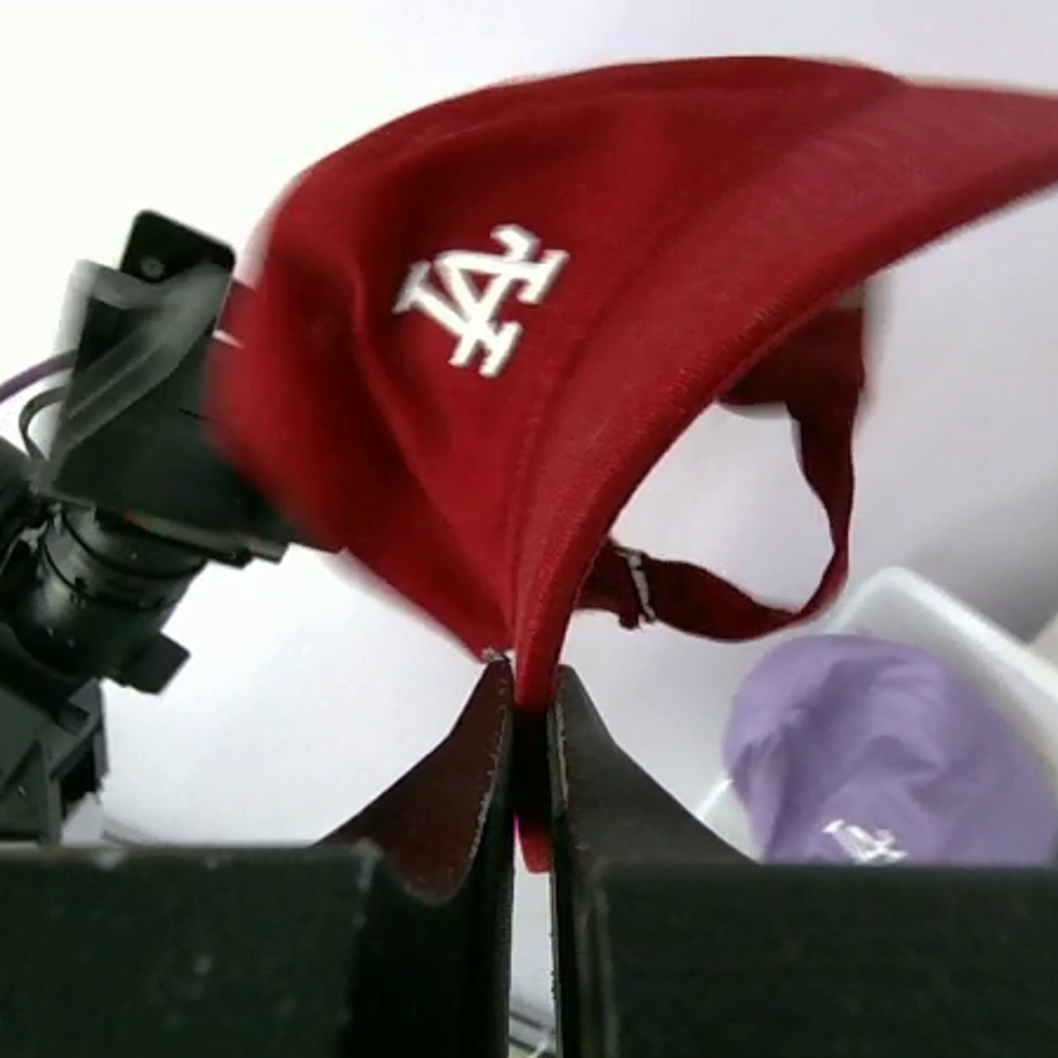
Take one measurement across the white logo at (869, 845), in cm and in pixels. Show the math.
Physical span ≈ 3.9 cm
Endpoints: (836, 838), (905, 854)
Span in pixels = √((905 - 836)² + (854 - 838)²) = 71 px
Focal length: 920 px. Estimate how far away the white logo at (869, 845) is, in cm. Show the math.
Distance = focal length × physical span / span in pixels = 920 × 3.9 / 71 = 50.5 cm
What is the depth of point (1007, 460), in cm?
61.6
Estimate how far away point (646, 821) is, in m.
0.08
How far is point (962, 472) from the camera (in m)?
0.62
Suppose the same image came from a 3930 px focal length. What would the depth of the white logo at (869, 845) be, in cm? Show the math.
Distance = focal length × physical span / span in pixels = 3930 × 3.9 / 71 = 215.9 cm
